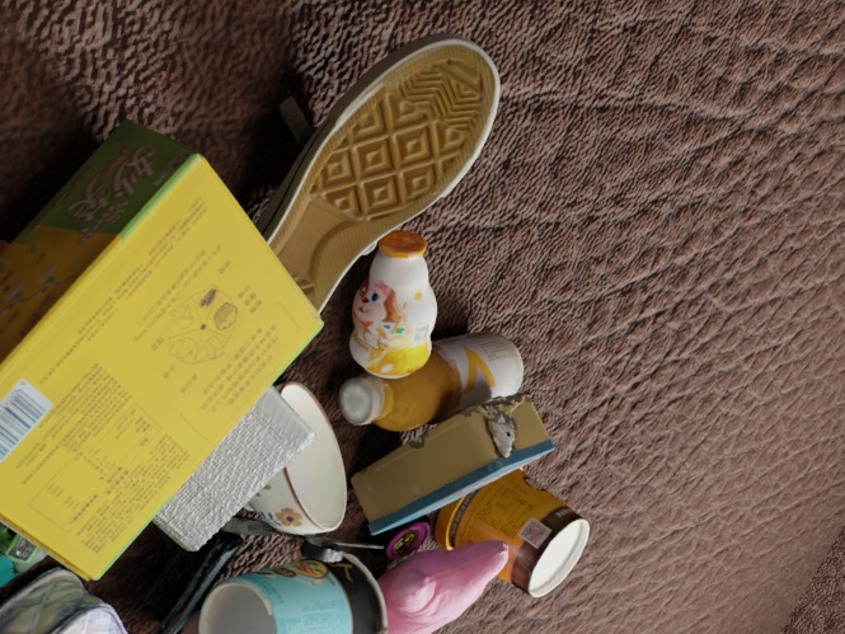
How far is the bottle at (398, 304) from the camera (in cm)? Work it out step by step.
Edge pixels: (401, 230), (389, 379)
Actual size ≈ 11.1 cm
Size in the image = √((401 - 389)² + (379 - 230)²) = 149 px
Focal length ≈ 1170 px
Distance = focal length · actual size / size in the image = 1170 · 11.1 / 149 = 87.2 cm
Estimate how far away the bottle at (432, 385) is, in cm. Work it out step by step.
Edge pixels: (342, 416), (519, 351)
Actual size ≈ 15.6 cm
Size in the image = √((519 - 342)² + (416 - 351)²) = 189 px
Distance = focal length · actual size / size in the image = 1170 · 15.6 / 189 = 96.6 cm
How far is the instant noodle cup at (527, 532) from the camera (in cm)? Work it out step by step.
Edge pixels: (440, 508), (566, 577)
Actual size ≈ 14.6 cm
Size in the image = √((566 - 440)² + (577 - 508)²) = 144 px
Distance = focal length · actual size / size in the image = 1170 · 14.6 / 144 = 118.6 cm
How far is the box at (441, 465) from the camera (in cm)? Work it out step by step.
Edge pixels: (359, 506), (539, 415)
Actual size ≈ 17.0 cm
Size in the image = √((539 - 359)² + (506 - 415)²) = 202 px
Distance = focal length · actual size / size in the image = 1170 · 17.0 / 202 = 98.5 cm
